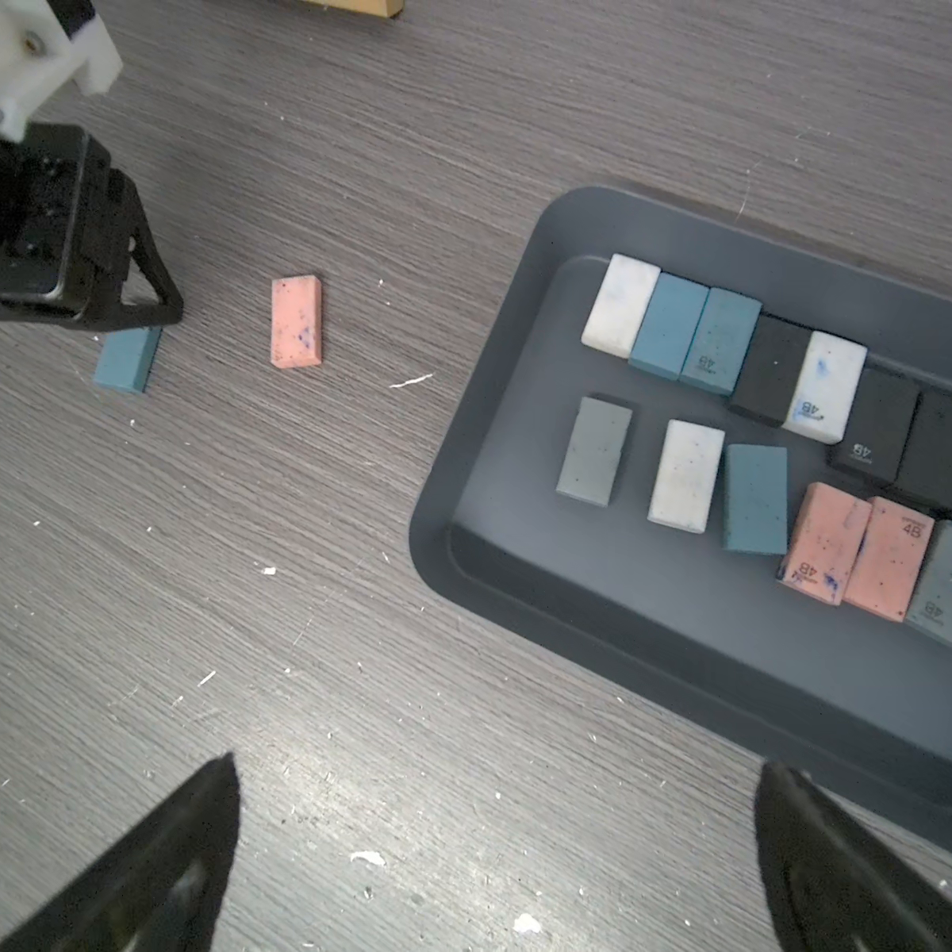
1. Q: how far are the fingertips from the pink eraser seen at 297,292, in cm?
The fingertips are 26.6 cm from the pink eraser seen at 297,292.
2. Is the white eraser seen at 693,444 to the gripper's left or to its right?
Right.
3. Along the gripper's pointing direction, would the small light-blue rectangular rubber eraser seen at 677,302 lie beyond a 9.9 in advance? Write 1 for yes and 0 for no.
0
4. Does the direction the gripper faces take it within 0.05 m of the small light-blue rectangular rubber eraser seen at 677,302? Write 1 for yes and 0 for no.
0
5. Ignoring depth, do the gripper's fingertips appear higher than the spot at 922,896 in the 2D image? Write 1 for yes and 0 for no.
1.
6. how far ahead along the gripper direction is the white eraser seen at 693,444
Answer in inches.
I'd say 6.3 in.
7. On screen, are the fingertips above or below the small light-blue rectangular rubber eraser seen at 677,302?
The fingertips appear below the small light-blue rectangular rubber eraser seen at 677,302 in the image.
